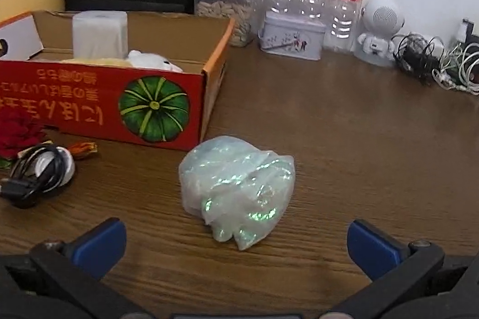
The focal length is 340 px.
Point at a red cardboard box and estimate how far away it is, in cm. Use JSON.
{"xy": [149, 107], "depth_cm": 25.9}
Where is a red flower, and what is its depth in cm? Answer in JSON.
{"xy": [9, 132], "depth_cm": 23.1}
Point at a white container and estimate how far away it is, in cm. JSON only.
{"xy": [284, 35], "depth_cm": 54.4}
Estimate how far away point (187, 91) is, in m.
0.250
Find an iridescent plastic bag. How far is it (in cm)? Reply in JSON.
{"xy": [236, 186], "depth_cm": 17.6}
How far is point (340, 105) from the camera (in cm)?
40.7
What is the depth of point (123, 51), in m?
0.369
